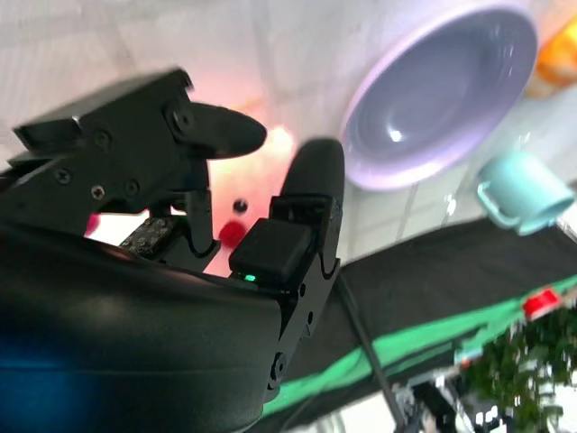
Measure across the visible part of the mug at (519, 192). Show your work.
True span ≈ 9.9 cm
Endpoints: (492, 220), (546, 166)
Span in the image = √((546 - 492)² + (220 - 166)²) = 76 px
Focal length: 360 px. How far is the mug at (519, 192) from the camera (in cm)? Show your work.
Depth = focal length × true span / span in the image = 360 × 9.9 / 76 = 46.9 cm
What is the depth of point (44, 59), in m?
0.201
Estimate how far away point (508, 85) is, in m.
0.334
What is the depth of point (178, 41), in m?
0.224
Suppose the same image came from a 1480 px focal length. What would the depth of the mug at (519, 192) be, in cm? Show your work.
Depth = focal length × true span / span in the image = 1480 × 9.9 / 76 = 192.8 cm
